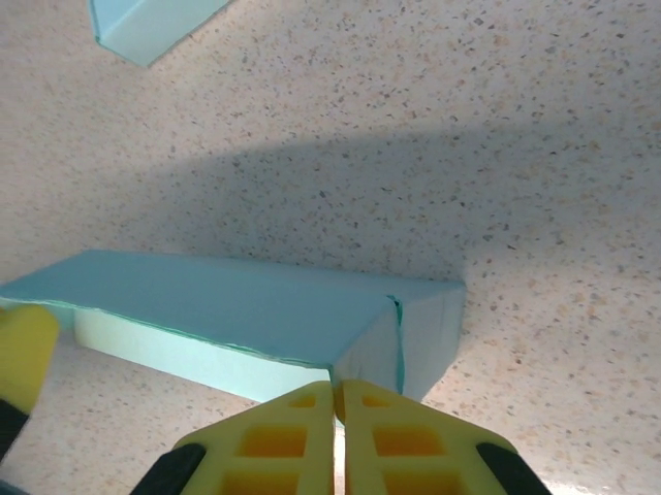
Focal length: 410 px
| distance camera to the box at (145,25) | 28.4 centimetres |
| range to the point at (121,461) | 30.7 centimetres |
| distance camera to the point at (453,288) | 18.8 centimetres |
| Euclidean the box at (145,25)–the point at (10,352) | 24.2 centimetres |
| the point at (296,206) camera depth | 25.2 centimetres |
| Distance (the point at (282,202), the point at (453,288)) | 12.2 centimetres |
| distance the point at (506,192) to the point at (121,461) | 33.1 centimetres |
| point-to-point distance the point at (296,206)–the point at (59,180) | 25.9 centimetres |
